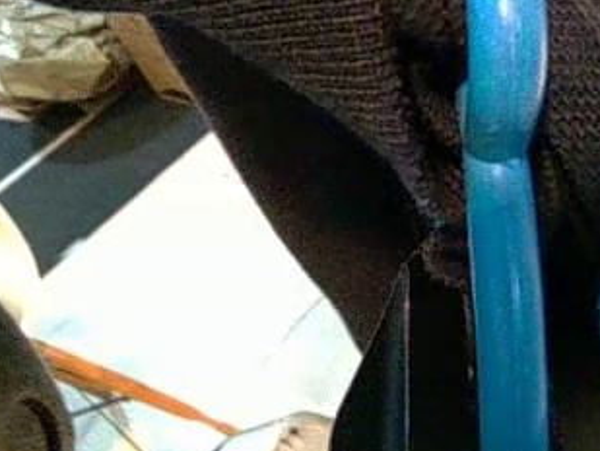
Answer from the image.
**Which of the point at (296, 420) or the point at (399, 10) is the shorter distance from the camera? Reply in plain English.**
Should be the point at (399, 10).

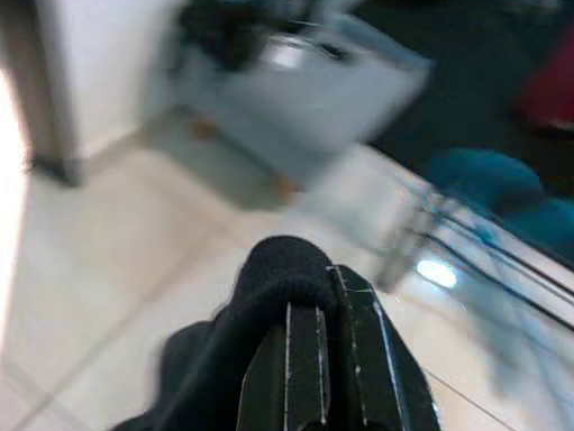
**Which of the point at (339, 346) or the point at (267, 0) is the shorter distance from the camera? Reply in plain English.**
Should be the point at (339, 346).

